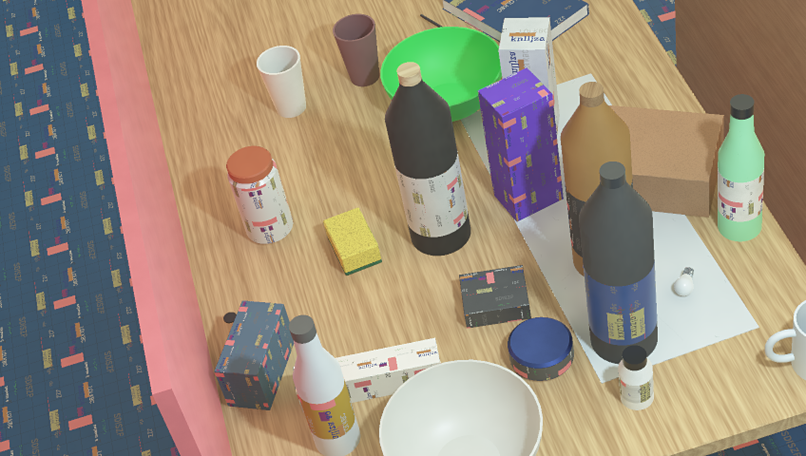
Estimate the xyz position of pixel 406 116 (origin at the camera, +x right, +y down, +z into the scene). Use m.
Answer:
(0.004, -0.146, 1.883)

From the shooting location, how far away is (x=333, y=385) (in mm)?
1748

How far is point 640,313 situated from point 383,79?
634 mm

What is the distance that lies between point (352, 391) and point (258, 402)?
0.417ft

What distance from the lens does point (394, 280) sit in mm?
2036

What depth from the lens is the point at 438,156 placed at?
75.67 inches

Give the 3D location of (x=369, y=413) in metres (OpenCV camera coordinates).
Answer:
(-0.044, 0.242, 1.883)

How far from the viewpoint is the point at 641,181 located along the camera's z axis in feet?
6.599

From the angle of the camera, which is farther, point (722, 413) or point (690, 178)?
point (690, 178)

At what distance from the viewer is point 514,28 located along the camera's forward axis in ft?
6.793

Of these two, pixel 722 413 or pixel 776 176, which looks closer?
pixel 722 413

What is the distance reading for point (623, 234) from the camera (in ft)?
5.583

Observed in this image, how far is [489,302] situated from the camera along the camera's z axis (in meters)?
1.941

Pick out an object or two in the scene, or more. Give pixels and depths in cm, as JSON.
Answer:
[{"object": "box", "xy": [494, 296], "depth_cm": 194.7}, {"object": "mug", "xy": [796, 343], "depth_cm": 178.4}]

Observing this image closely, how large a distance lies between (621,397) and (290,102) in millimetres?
764

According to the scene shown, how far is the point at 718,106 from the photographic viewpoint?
2.958m

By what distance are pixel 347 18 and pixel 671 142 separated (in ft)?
1.894

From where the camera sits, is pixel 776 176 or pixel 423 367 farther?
pixel 776 176
